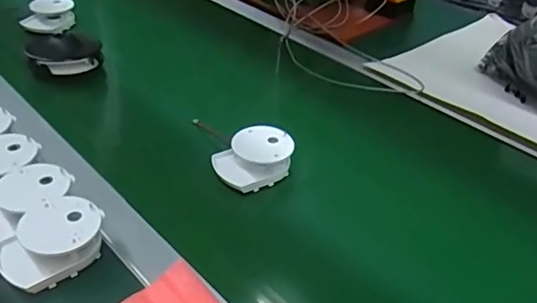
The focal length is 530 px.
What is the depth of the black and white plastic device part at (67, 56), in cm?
70.3
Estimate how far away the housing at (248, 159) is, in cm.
54.8
